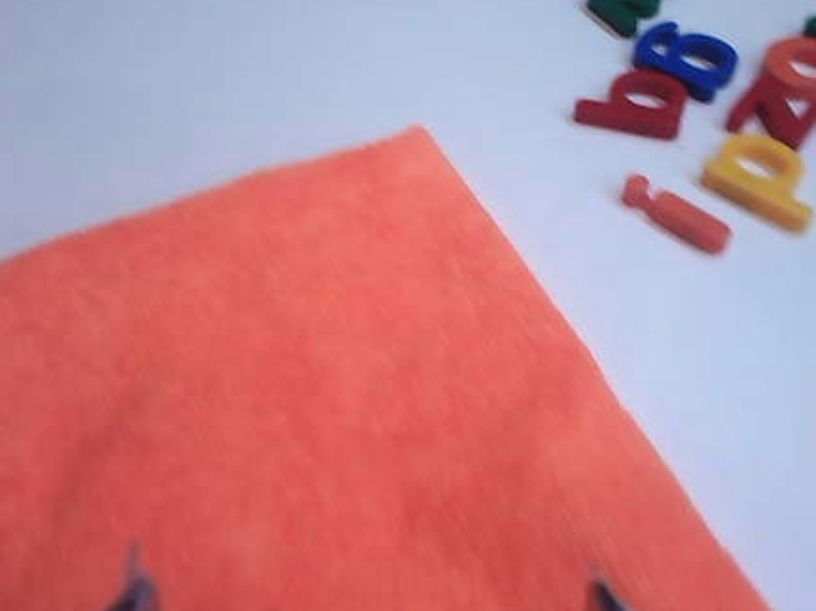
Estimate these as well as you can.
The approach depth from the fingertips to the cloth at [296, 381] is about 85 millimetres.
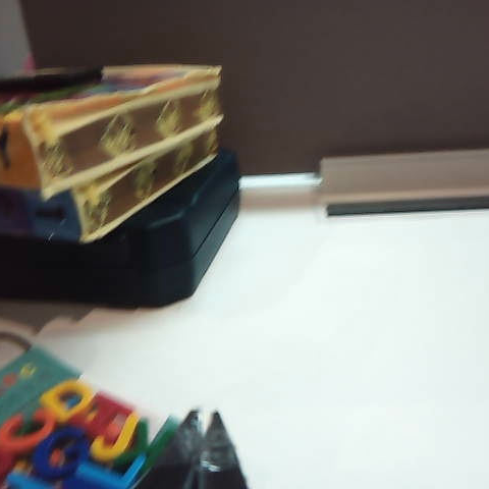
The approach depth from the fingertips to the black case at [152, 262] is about 302 millimetres.
